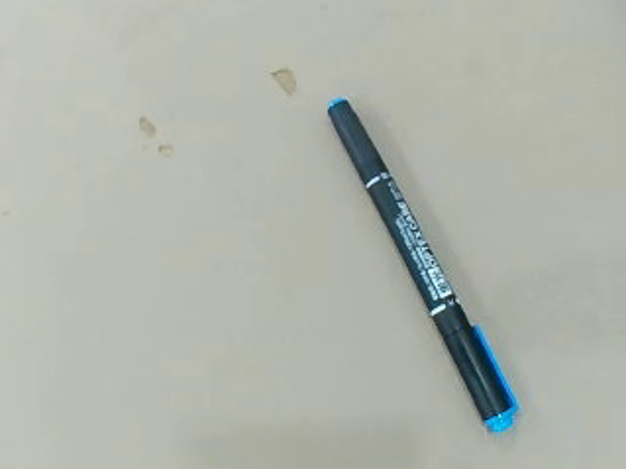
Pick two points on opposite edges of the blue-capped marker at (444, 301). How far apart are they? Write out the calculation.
Actual span ≈ 13.2 cm
Opposite edges: (342, 98), (508, 427)
Span in pixels = sqrt((508 - 342)^2 + (427 - 98)^2) = 369 px
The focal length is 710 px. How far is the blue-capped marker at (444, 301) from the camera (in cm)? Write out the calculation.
Distance = focal length * actual span / span in pixels = 710 * 13.2 / 369 = 25.4 cm
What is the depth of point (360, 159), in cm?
24.9
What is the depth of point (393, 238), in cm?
24.6
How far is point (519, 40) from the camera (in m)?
0.254
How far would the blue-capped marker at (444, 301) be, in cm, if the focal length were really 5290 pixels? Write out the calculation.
Distance = focal length * actual span / span in pixels = 5290 * 13.2 / 369 = 189.2 cm
